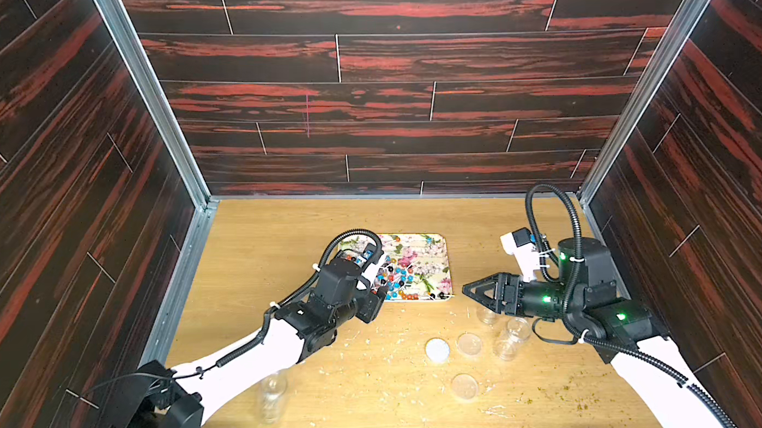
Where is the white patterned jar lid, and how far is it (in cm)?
(437, 351), 90.7 cm
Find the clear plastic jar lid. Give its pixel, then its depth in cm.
(469, 344), 92.6 cm
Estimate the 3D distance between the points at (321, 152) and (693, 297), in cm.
93.4
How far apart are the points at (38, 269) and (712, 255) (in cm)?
122.5
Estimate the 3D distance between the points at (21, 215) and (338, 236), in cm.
50.0
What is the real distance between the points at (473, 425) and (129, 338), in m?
0.781
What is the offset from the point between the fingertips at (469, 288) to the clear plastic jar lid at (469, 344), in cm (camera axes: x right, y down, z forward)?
4.8, 15.7, 20.3
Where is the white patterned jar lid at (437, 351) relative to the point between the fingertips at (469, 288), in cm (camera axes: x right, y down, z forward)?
-2.8, 16.7, 18.4
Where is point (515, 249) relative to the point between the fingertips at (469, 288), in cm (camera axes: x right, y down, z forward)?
6.3, -7.4, -5.8
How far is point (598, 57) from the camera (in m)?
0.906
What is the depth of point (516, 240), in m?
0.669
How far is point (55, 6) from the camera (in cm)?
69.8
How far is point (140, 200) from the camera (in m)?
0.945
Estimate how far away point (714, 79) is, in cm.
77.8
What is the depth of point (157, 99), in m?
0.963
